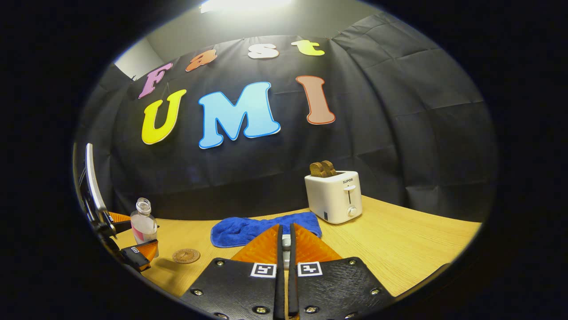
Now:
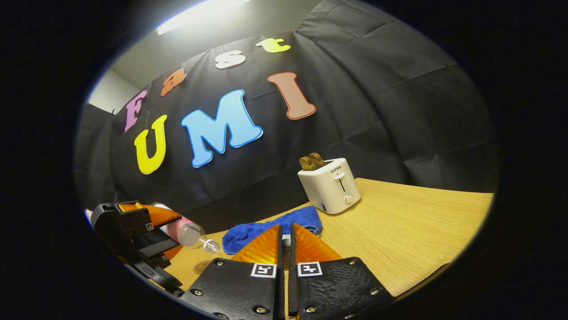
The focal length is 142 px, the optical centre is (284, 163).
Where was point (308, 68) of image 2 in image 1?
[337, 77]
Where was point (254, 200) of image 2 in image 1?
[252, 195]
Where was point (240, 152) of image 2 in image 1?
[252, 143]
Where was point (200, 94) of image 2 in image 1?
[225, 78]
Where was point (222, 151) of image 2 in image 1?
[233, 138]
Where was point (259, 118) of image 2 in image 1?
[279, 115]
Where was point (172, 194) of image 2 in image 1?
[168, 171]
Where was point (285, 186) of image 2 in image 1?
[287, 187]
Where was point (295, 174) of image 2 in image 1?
[301, 177]
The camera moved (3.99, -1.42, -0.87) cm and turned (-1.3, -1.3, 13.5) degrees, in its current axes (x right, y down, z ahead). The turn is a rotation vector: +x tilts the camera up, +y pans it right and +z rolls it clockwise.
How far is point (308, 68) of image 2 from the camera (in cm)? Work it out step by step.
Same point in image 1: (337, 77)
Lens distortion: too large to triangulate
Depth ≈ 57.1 cm
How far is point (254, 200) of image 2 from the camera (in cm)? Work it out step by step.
Same point in image 1: (252, 195)
Lens distortion: too large to triangulate
Depth ≈ 48.5 cm
